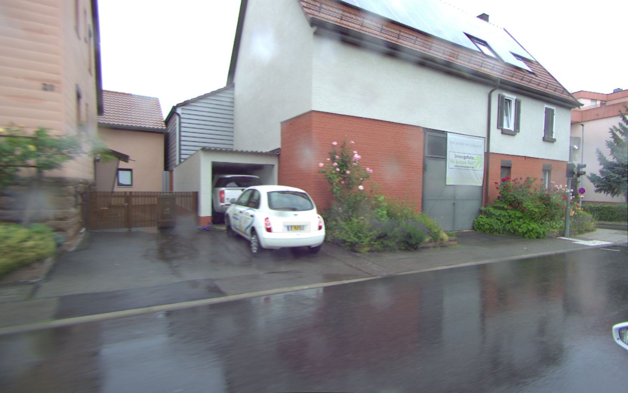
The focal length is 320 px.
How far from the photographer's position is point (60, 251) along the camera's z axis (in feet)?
21.4

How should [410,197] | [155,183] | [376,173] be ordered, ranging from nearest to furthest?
[376,173], [410,197], [155,183]

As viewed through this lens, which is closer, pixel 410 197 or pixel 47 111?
pixel 47 111

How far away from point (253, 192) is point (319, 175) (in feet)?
10.2

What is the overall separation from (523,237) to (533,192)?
6.25ft

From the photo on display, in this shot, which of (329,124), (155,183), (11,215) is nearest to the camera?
(11,215)

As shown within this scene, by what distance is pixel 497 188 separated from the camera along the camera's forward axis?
539 inches

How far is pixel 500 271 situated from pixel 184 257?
12.3 m

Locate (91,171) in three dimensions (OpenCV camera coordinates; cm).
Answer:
(-845, -100, 1212)

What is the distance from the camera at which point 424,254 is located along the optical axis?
8.21 metres

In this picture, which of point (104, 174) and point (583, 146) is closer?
point (104, 174)

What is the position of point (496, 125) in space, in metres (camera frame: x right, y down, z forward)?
(7.96, -3.11, 14.22)

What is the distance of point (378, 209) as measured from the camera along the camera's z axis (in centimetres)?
875

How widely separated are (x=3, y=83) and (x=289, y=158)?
22.4 feet

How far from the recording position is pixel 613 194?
32.3 metres

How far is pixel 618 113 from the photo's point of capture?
28285 millimetres

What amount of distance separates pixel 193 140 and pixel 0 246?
1151 centimetres

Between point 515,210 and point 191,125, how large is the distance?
14.8 m

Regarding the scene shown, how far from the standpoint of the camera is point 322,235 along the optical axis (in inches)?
291

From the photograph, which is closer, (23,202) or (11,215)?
(23,202)

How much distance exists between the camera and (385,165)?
11.0 meters

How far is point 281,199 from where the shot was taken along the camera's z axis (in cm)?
729

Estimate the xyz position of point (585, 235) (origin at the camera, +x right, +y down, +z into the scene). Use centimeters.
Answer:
(1135, 149, 1359)
